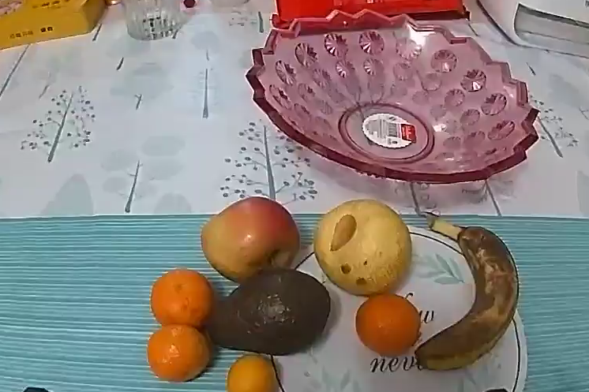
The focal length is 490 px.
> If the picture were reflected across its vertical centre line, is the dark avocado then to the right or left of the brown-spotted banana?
Right.
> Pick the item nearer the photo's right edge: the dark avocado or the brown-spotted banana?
The brown-spotted banana.
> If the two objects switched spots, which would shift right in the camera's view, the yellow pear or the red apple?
The red apple.
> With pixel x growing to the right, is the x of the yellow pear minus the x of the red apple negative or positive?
Positive.
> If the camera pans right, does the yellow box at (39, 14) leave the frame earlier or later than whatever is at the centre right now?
Earlier.
